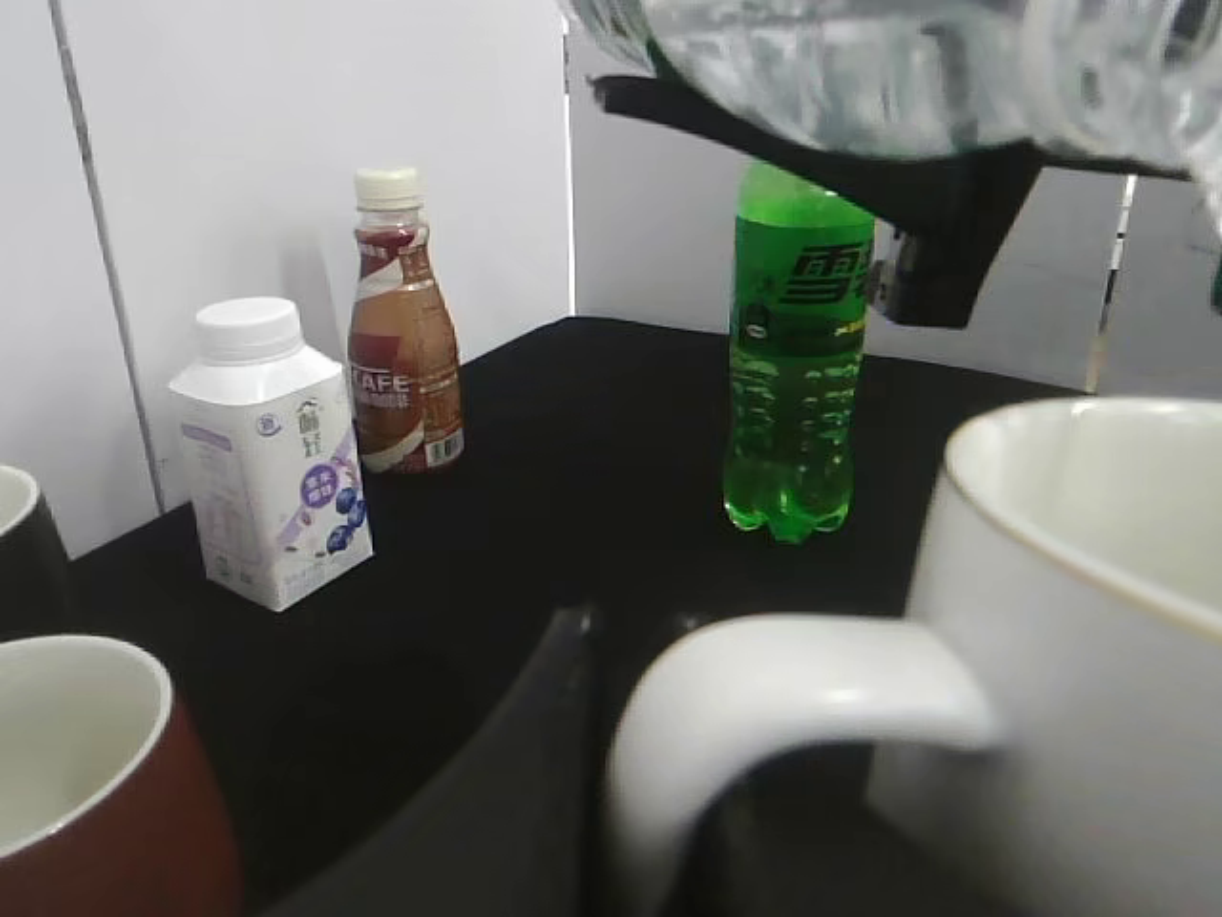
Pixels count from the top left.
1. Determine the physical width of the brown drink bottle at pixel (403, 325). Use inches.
2.0 inches
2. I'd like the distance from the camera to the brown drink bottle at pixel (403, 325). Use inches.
19.3 inches
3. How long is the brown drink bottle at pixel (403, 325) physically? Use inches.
6.4 inches
